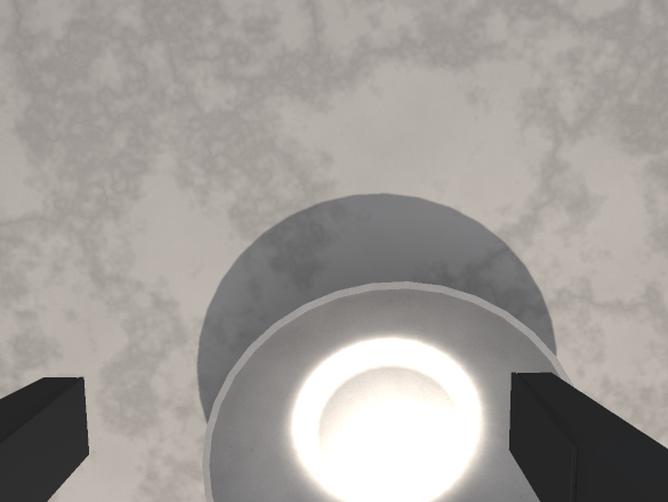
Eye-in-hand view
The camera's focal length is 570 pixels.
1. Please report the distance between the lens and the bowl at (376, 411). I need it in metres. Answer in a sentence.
I'd estimate 0.274 meters.
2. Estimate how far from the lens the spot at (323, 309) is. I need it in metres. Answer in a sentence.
I'd estimate 0.241 meters.
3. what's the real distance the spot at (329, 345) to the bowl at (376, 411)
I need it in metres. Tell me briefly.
Straight line: 0.041 meters.
